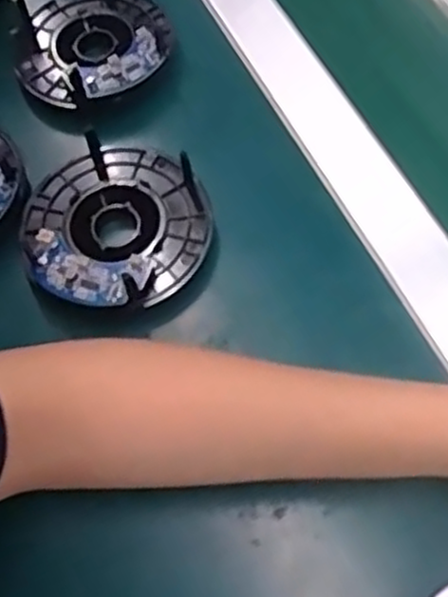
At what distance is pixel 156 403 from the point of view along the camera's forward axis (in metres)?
0.314

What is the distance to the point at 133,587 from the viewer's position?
1.144 ft

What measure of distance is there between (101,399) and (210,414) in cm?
4.5

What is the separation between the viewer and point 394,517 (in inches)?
13.81

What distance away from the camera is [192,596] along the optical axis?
34.7 cm

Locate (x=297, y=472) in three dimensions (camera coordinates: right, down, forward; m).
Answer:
(0.031, 0.074, 0.332)

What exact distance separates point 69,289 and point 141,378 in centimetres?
8.9

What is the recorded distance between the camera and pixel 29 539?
341 millimetres

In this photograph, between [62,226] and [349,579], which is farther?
[62,226]

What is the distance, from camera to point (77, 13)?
47.6 cm

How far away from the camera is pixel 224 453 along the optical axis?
327 mm

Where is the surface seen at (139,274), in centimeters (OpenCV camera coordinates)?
(-4.4, -1.3, 38.6)

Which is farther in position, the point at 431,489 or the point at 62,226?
the point at 62,226

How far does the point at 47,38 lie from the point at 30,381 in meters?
0.257

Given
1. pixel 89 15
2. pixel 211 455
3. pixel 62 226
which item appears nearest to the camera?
pixel 211 455

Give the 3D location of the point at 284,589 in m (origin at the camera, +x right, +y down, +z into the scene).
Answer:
(0.026, 0.127, 0.344)

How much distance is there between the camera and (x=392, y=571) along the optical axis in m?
0.342

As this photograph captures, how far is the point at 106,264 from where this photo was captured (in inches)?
15.25

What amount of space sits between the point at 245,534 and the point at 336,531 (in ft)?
0.135

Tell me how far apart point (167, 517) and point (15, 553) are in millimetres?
68

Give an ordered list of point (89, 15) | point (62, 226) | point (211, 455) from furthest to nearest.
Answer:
point (89, 15)
point (62, 226)
point (211, 455)

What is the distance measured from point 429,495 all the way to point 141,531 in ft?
0.431
